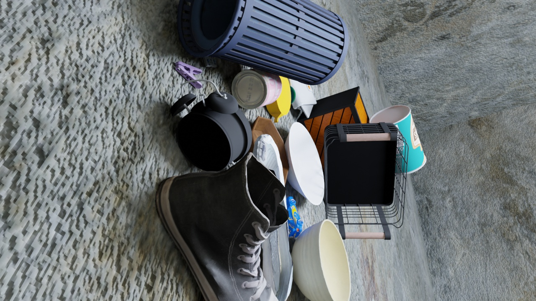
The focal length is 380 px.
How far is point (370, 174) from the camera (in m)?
0.77
